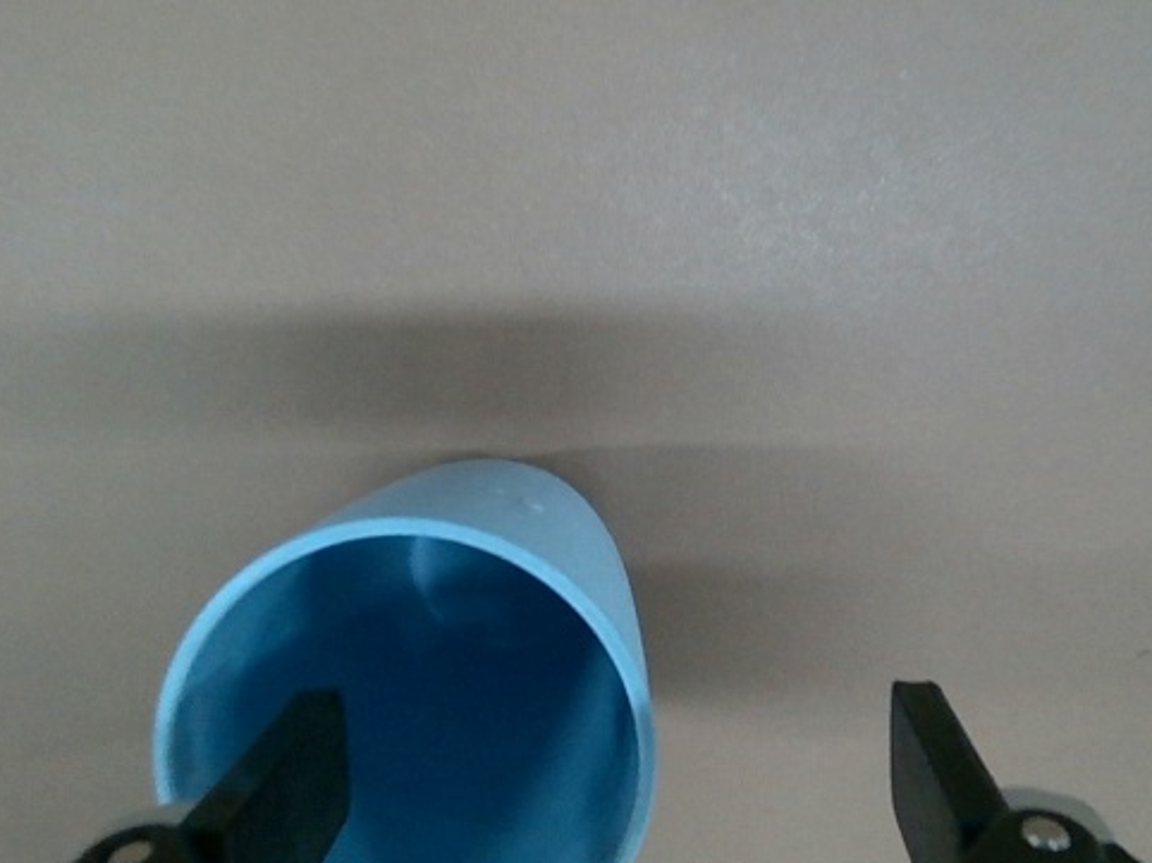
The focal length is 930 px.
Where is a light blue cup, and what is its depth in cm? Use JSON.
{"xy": [460, 601], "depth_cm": 23.6}
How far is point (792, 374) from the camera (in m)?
0.23
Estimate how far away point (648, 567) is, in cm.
24.0
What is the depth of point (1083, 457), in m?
0.24
